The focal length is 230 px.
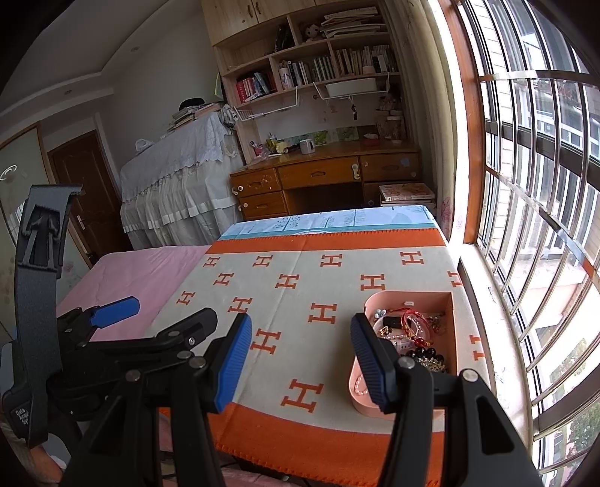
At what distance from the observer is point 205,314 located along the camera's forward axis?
145 mm

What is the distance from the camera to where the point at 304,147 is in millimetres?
1317

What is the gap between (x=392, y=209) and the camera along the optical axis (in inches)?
24.79

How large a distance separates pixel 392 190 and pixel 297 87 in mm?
922

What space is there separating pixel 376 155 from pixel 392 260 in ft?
2.903

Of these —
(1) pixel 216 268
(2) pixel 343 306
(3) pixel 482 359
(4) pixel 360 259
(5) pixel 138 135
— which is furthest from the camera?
(5) pixel 138 135

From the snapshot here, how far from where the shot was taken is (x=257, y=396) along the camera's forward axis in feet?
0.916

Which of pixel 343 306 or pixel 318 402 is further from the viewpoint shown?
pixel 343 306

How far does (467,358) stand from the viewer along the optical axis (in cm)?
23.5

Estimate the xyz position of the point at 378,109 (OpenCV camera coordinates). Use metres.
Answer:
(0.548, -1.049, 1.312)

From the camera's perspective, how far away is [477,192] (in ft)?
2.534

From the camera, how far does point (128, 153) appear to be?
204.7 centimetres

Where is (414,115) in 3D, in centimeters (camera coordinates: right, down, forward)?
(64.8, -81.2, 100.9)

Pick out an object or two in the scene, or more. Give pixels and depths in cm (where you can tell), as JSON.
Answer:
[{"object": "pink tray", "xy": [409, 300], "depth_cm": 31.6}, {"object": "red cord bracelet", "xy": [414, 322]}, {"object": "shelf", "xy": [338, 67], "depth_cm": 105.5}]

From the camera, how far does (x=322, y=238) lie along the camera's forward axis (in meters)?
0.583

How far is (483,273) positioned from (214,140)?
178.4cm

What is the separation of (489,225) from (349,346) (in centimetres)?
93.8

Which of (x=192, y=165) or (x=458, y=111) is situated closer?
(x=458, y=111)
